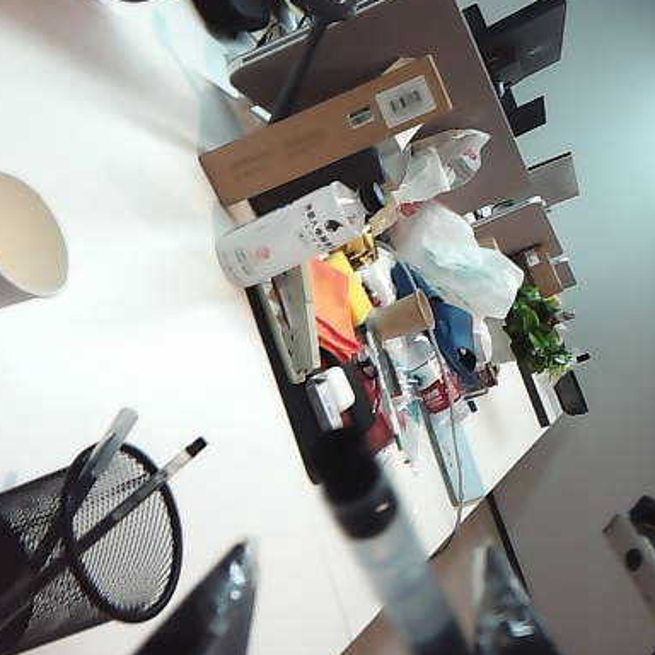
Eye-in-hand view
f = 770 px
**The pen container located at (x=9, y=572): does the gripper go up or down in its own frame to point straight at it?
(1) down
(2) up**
(1)

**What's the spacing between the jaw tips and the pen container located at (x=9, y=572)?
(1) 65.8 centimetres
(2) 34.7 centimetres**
(2)

